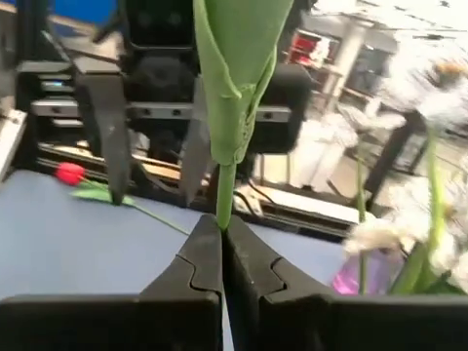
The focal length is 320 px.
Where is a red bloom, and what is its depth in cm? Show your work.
Location: (70, 172)
Endpoints: (58, 169), (83, 178)
Apparent size = sqrt((83 - 58)^2 + (178 - 169)^2) = 27 px
True size: about 4.5 cm
Depth = focal length * true size / apparent size = 320 * 4.5 / 27 = 53.3 cm
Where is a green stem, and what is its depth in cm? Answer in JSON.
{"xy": [226, 170], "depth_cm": 9.4}
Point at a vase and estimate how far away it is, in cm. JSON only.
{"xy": [384, 262], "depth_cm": 43.1}
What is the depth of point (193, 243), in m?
0.08
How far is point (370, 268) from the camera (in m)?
0.44
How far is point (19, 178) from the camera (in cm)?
52.8
